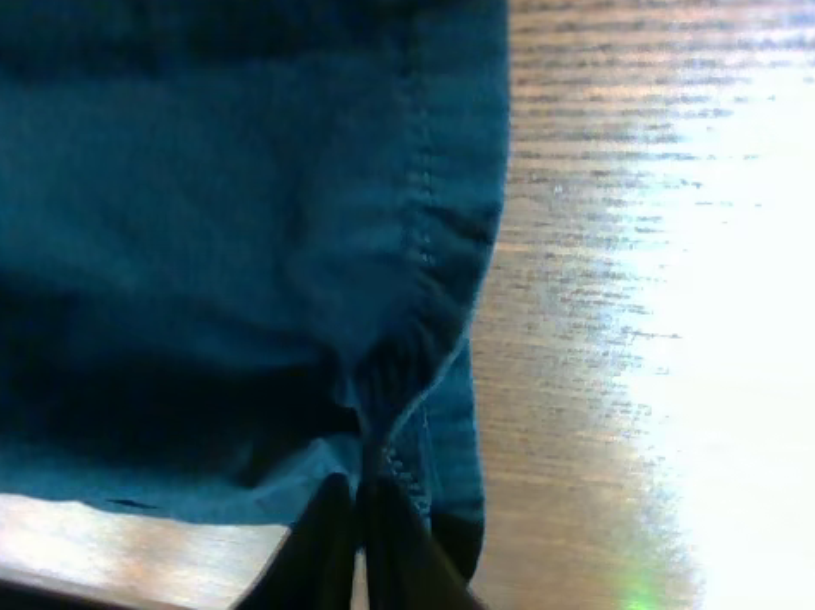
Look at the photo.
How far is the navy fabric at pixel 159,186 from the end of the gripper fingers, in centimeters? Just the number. 6.3
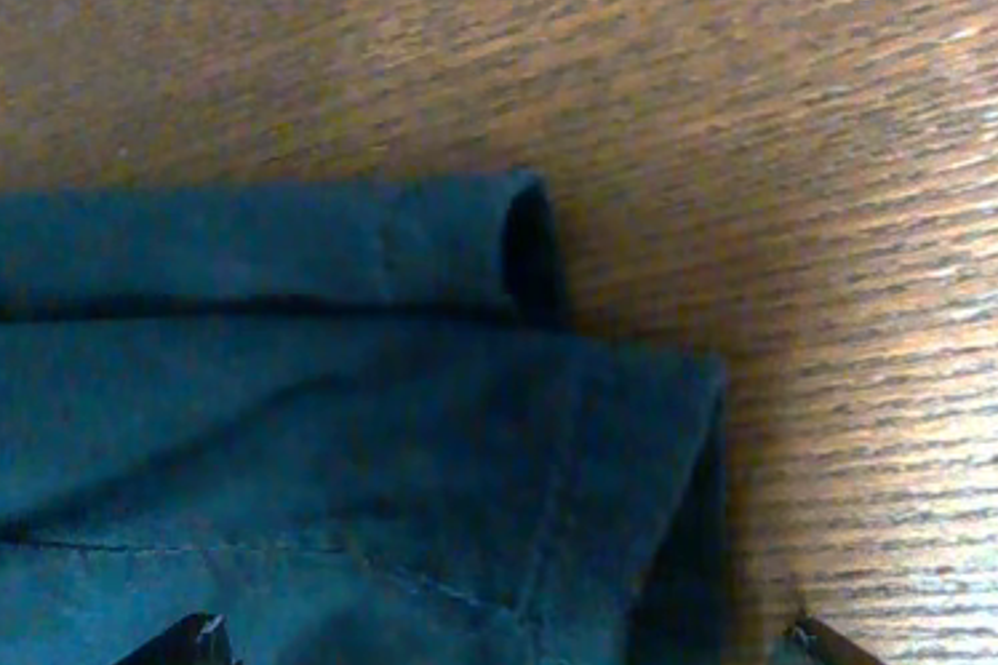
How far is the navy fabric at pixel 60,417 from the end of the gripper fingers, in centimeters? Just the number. 6.9
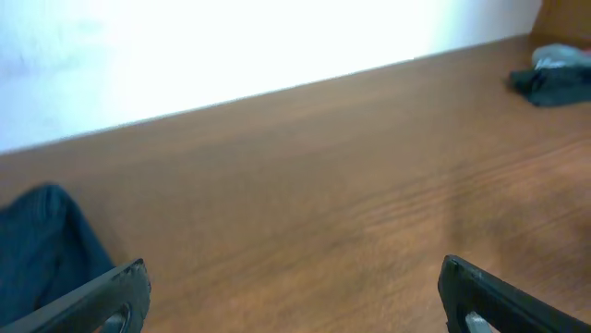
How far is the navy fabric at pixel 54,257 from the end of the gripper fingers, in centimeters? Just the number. 28.0
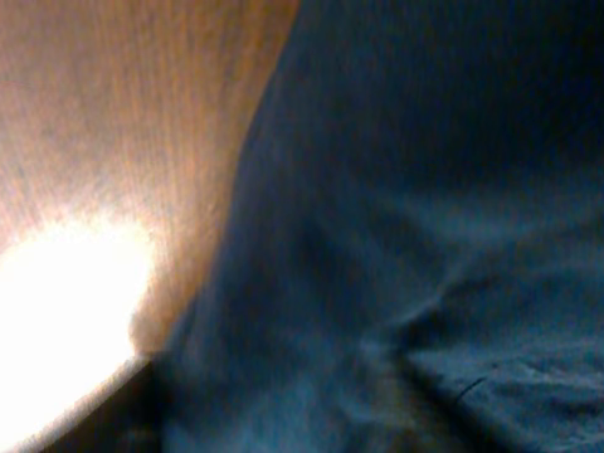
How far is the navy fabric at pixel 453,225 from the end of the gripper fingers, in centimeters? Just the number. 5.5
